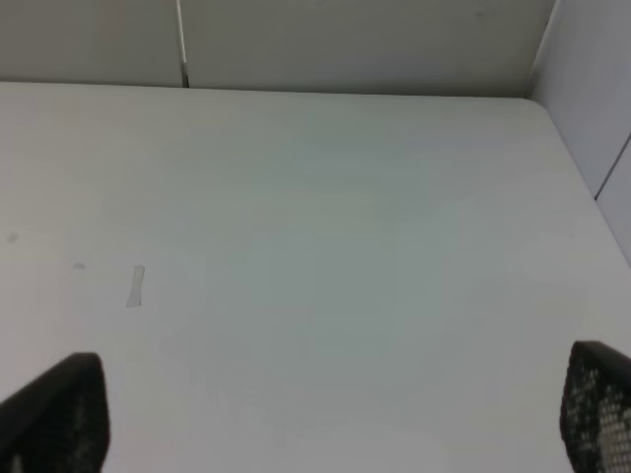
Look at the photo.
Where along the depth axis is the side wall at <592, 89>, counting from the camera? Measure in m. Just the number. 0.608
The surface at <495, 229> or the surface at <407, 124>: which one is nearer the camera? surface at <495, 229>
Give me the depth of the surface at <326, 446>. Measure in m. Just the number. 0.392
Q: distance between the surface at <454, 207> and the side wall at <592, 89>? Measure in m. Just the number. 0.194
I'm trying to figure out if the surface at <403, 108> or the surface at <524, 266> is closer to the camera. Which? surface at <524, 266>
